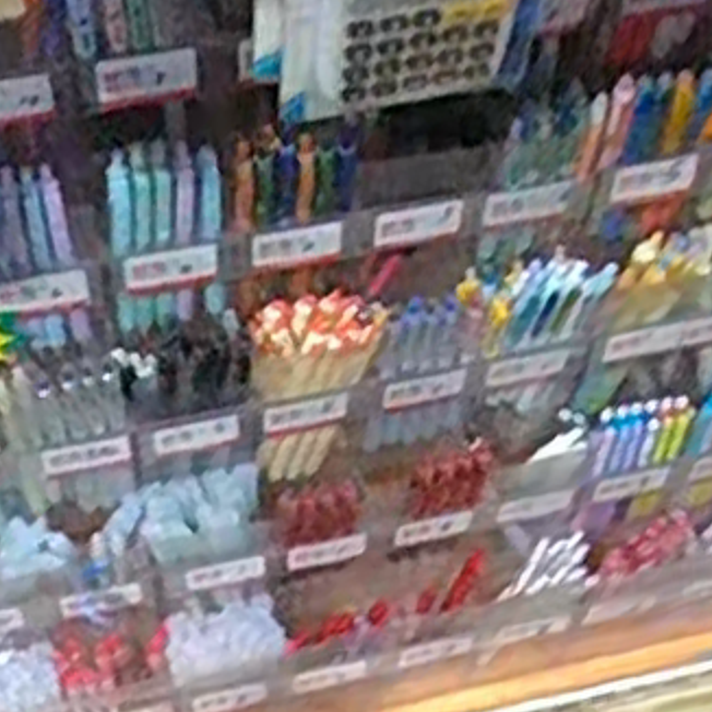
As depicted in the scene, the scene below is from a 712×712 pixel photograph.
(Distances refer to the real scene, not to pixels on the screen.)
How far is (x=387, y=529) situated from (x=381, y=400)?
10.2cm

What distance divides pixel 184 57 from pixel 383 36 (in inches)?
7.27

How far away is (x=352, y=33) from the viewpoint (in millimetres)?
493

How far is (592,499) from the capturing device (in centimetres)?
88.6

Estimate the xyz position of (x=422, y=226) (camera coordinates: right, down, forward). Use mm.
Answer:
(37, -72, 742)

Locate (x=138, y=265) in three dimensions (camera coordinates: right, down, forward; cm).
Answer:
(-11.6, -4.9, 70.4)

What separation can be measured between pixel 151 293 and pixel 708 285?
0.33 m

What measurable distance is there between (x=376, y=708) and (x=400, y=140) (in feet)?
1.34

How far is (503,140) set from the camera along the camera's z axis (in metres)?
0.71

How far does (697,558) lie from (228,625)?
1.103 ft

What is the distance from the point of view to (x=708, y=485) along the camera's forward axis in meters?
0.90

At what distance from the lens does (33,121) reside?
642 millimetres

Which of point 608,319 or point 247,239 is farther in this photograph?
point 608,319

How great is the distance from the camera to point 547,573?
2.960 ft

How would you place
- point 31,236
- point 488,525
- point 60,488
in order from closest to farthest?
point 31,236
point 60,488
point 488,525

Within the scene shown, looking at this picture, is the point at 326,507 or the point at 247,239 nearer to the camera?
the point at 247,239

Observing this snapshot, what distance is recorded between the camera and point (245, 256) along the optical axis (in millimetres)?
723

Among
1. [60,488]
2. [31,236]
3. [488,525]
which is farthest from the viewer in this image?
[488,525]

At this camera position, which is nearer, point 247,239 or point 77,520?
point 247,239

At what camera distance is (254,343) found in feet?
2.46

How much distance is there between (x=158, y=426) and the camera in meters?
0.75

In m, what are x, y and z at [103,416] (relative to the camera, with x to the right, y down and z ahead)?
(-0.141, 0.034, 0.735)

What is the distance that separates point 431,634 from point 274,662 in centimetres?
11.2
